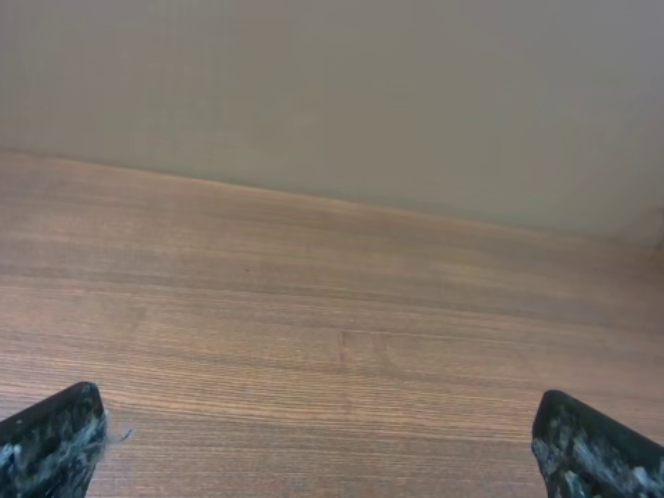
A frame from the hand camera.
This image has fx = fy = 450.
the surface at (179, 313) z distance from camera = 36.6 cm
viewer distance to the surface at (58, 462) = 7.9 cm
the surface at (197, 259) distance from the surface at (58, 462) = 36.9 cm
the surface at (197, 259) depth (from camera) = 43.8 cm
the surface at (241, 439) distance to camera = 27.9 cm
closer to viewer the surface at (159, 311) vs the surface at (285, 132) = the surface at (159, 311)
